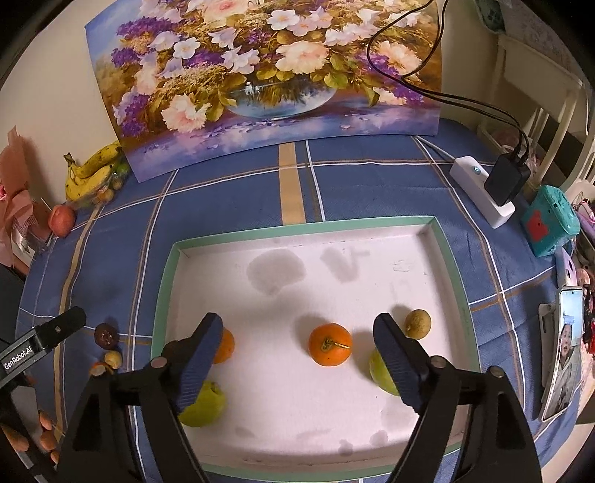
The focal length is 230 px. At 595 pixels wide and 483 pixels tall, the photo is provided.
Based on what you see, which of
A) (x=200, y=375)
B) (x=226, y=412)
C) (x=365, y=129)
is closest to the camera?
(x=200, y=375)

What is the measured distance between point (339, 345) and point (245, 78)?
0.360 meters

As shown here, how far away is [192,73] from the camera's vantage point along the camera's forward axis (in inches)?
9.28

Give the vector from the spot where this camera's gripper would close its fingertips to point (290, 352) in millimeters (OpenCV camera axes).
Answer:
(-6, 49, 61)

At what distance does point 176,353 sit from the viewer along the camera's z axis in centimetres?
7.5

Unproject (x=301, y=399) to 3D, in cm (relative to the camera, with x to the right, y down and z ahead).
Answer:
(0.4, 12.3, 16.8)

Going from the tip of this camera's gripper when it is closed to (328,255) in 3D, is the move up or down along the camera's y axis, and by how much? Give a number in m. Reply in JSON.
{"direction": "up", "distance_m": 0.036}

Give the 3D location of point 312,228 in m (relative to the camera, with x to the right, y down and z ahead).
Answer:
(0.016, -0.027, 0.226)

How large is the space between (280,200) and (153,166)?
277 millimetres

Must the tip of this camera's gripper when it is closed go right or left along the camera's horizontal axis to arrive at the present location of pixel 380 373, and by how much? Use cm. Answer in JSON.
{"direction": "right", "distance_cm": 6.2}

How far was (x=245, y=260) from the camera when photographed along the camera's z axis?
241 millimetres

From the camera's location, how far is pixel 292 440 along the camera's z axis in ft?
0.488

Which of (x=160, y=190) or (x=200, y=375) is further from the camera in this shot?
(x=160, y=190)

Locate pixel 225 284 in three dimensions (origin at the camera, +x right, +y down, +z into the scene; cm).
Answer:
(-7.4, 3.1, 23.0)

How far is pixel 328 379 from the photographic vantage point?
0.174 metres

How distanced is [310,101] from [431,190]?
22.1 cm

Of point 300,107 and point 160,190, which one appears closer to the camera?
point 300,107

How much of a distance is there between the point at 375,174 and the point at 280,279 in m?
0.192

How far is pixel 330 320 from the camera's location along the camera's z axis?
20.0cm

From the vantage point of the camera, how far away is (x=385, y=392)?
16.0 centimetres

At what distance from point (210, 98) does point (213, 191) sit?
0.155 meters

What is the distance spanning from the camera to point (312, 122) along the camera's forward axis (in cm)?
31.9

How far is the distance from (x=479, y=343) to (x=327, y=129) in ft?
1.192

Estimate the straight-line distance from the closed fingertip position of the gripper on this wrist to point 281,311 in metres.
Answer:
0.084

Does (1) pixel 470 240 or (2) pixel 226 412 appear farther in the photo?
(1) pixel 470 240

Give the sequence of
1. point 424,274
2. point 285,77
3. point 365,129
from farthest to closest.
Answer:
point 365,129 → point 285,77 → point 424,274

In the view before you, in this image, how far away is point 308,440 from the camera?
0.148 meters
